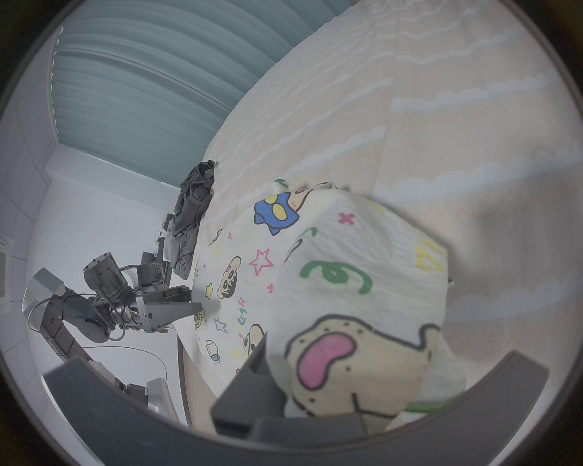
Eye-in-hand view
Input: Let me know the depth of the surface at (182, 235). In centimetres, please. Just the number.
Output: 49.3
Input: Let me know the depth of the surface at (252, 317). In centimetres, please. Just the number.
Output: 13.7
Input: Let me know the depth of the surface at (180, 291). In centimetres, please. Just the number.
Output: 20.8
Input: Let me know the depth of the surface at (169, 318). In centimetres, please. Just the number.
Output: 13.1
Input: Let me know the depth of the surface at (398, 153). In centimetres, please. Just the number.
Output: 9.6
